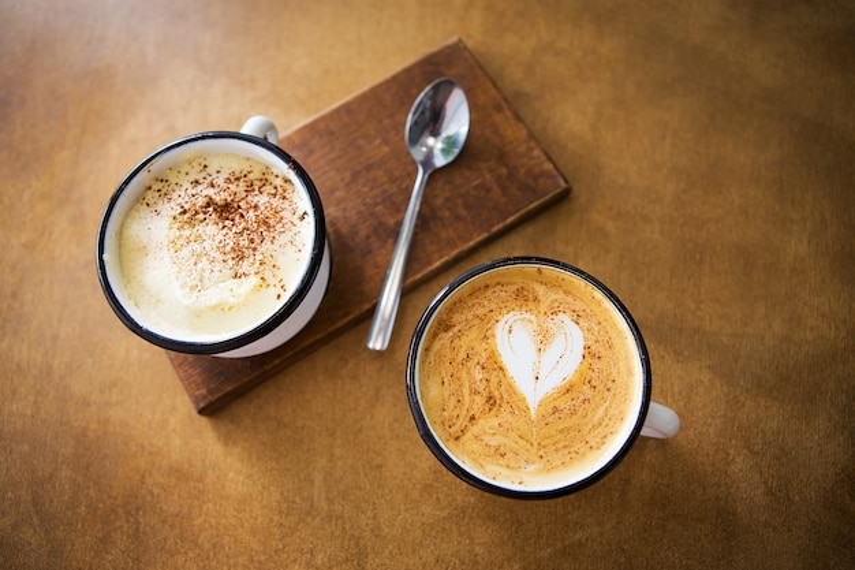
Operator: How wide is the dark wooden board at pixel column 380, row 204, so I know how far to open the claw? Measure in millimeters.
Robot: 97 mm.
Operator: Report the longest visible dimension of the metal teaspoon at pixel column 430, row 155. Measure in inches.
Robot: 5.4 in.
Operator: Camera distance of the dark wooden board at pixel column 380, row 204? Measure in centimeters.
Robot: 42.4 cm.
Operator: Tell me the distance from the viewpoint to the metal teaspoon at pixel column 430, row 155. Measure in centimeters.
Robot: 42.5 cm.
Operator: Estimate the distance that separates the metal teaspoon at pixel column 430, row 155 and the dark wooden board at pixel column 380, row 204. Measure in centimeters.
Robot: 3.5 cm.
